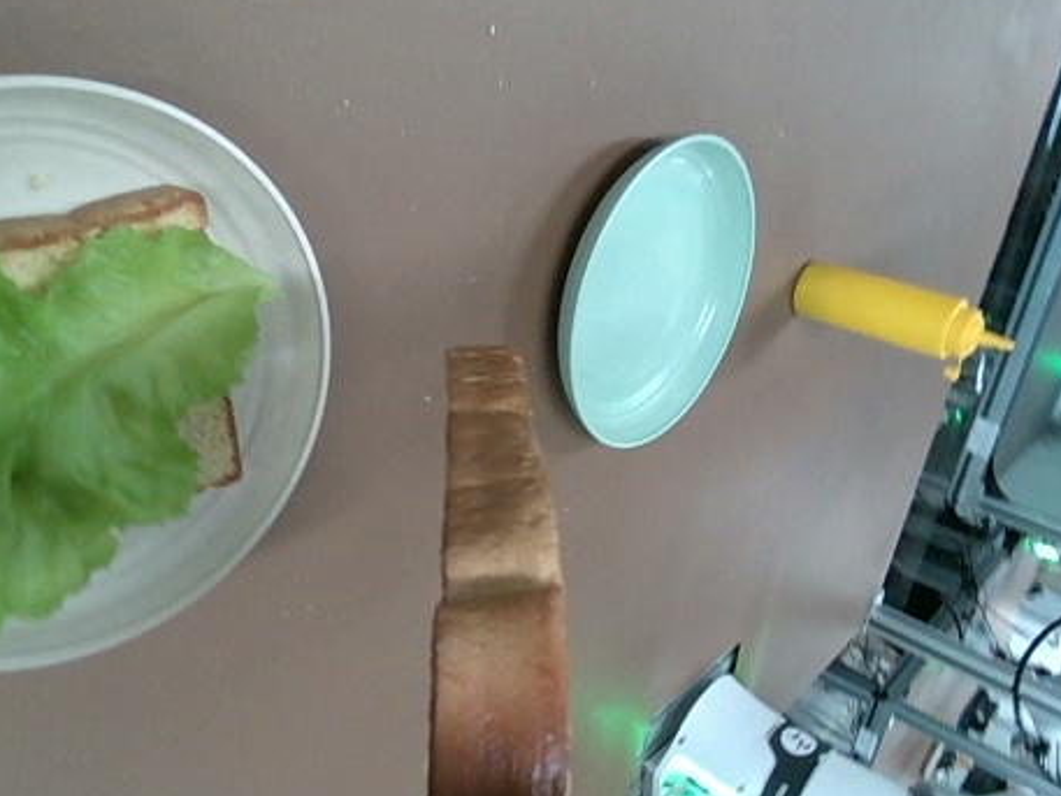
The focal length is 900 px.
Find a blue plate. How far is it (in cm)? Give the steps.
Location: (660, 268)
Edges: (605, 441), (707, 135)
Span in the image = √((707 − 605)² + (441 − 135)²) = 323 px
Actual span ≈ 19.5 cm
Depth = focal length × actual span ÷ span in the image = 900 × 19.5 ÷ 323 = 54.3 cm
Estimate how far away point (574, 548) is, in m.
0.66
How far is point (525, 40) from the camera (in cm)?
42.2
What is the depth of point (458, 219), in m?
0.43
